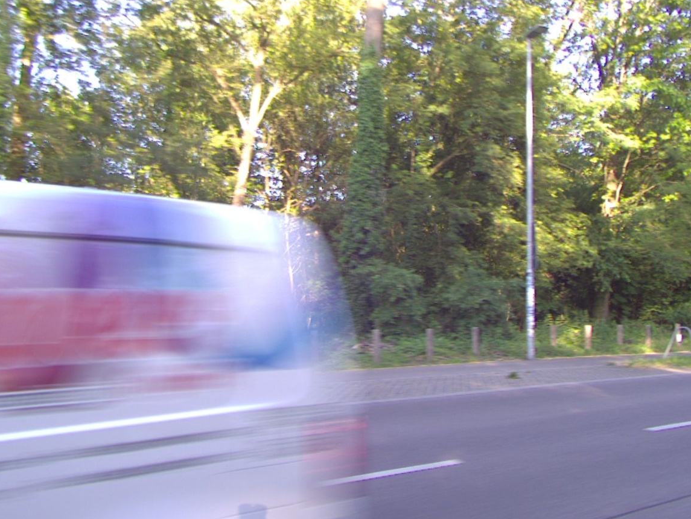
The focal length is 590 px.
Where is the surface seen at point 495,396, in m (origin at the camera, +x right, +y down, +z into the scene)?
(0.63, 0.56, 2.58)

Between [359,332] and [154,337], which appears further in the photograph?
[359,332]

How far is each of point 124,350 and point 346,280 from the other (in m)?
0.91

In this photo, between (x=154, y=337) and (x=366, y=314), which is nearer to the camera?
(x=154, y=337)

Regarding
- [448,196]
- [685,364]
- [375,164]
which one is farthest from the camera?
[448,196]

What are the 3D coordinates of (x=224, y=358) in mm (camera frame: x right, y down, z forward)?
(-397, 311, 1909)

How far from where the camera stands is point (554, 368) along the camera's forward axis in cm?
1368

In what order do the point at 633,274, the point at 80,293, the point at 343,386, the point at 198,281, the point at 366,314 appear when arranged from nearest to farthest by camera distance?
the point at 80,293, the point at 198,281, the point at 343,386, the point at 366,314, the point at 633,274

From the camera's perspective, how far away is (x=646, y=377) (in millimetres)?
12055

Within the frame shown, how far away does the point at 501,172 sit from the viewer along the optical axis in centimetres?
1947

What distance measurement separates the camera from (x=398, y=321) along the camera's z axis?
2.41 metres

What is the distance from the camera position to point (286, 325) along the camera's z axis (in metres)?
2.09

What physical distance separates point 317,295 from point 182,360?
0.59 m

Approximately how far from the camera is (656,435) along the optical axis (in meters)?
6.95

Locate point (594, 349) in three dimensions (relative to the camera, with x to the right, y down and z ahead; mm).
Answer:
(7667, 2698, 19084)

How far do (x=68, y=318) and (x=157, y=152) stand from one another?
12923 millimetres

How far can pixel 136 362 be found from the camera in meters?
1.74

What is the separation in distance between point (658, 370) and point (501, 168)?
8.53 metres

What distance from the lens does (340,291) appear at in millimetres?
2289

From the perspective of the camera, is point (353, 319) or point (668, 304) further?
point (668, 304)

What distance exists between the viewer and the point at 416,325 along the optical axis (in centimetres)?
246

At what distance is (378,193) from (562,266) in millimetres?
11596

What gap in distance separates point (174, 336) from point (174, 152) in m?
13.4
